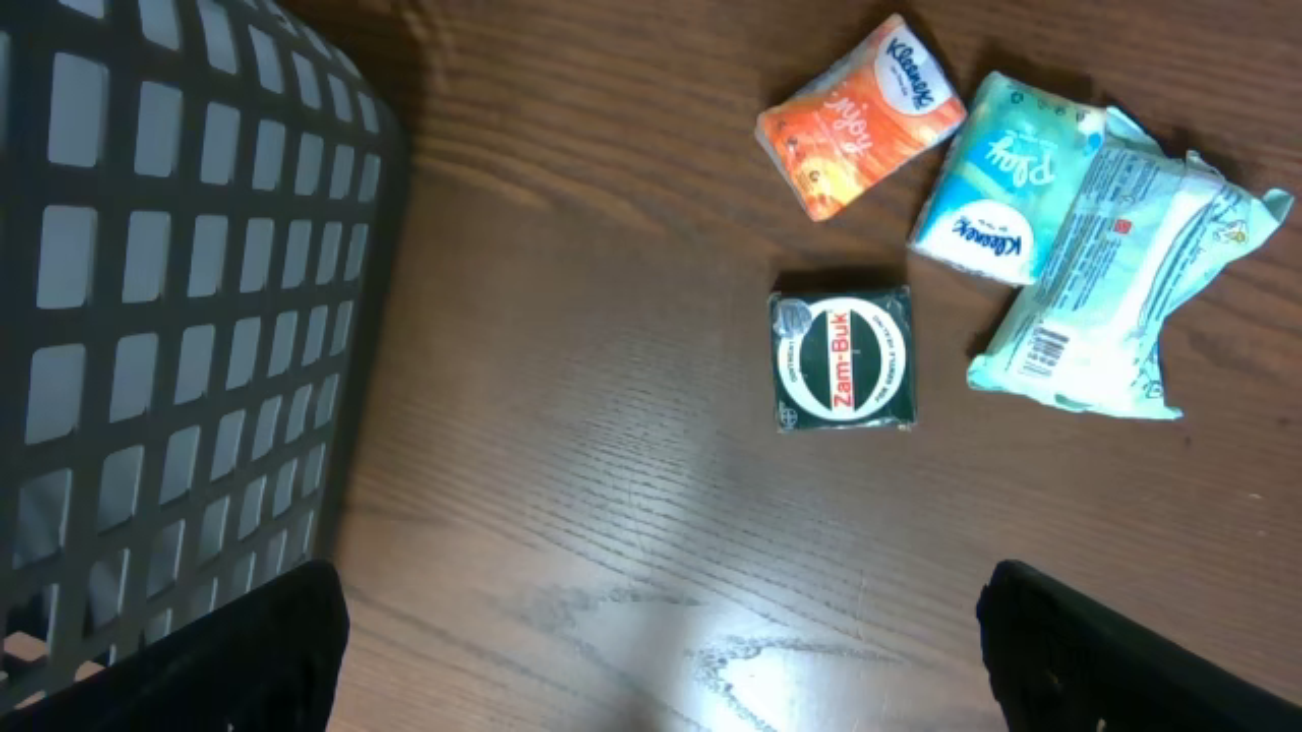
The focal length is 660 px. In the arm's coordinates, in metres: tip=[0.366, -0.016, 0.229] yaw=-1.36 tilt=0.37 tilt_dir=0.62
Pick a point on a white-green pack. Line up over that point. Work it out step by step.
White-green pack: pixel (1164, 222)
Going straight down, the gripper lands at: (727, 377)
Offset right in the image ≈ 0.170 m
Offset up in the image ≈ 0.071 m
Image right, in the arm's axes = (cos(yaw), sin(yaw)) = (cos(-1.36), sin(-1.36)) = (0.209, -0.978)
Image up, in the arm's axes = (-sin(yaw), cos(yaw)) = (0.978, 0.209)
Move = offset right × image right + offset up × image up = 0.170 × (0.209, -0.978) + 0.071 × (0.978, 0.209) = (0.105, -0.151) m
Goal = tip + move = (0.366, -0.016) + (0.105, -0.151) = (0.471, -0.167) m
Distance to move = √(0.105² + (-0.151)²) = 0.184 m
Lined up before moving (within 0.02 m)? 0.184 ≥ 0.02, so no
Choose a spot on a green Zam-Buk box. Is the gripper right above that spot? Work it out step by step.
Green Zam-Buk box: pixel (843, 334)
Going straight down, the gripper lands at: (727, 377)
Offset right in the image ≈ 0.052 m
Offset up in the image ≈ 0.025 m
Image right, in the arm's axes = (cos(yaw), sin(yaw)) = (cos(-1.36), sin(-1.36)) = (0.209, -0.978)
Image up, in the arm's axes = (-sin(yaw), cos(yaw)) = (0.978, 0.209)
Move = offset right × image right + offset up × image up = 0.052 × (0.209, -0.978) + 0.025 × (0.978, 0.209) = (0.035, -0.046) m
Goal = tip + move = (0.366, -0.016) + (0.035, -0.046) = (0.401, -0.062) m
Distance to move = √(0.035² + (-0.046)²) = 0.058 m
Lined up (within 0.02 m)? 0.058 ≥ 0.02, so no
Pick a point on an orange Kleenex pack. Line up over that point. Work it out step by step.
Orange Kleenex pack: pixel (879, 110)
Going straight down, the gripper lands at: (727, 377)
Offset right in the image ≈ 0.062 m
Offset up in the image ≈ 0.117 m
Image right, in the arm's axes = (cos(yaw), sin(yaw)) = (cos(-1.36), sin(-1.36)) = (0.209, -0.978)
Image up, in the arm's axes = (-sin(yaw), cos(yaw)) = (0.978, 0.209)
Move = offset right × image right + offset up × image up = 0.062 × (0.209, -0.978) + 0.117 × (0.978, 0.209) = (0.127, -0.036) m
Goal = tip + move = (0.366, -0.016) + (0.127, -0.036) = (0.493, -0.052) m
Distance to move = √(0.127² + (-0.036)²) = 0.132 m
Lined up before moving (within 0.02 m)? 0.132 ≥ 0.02, so no
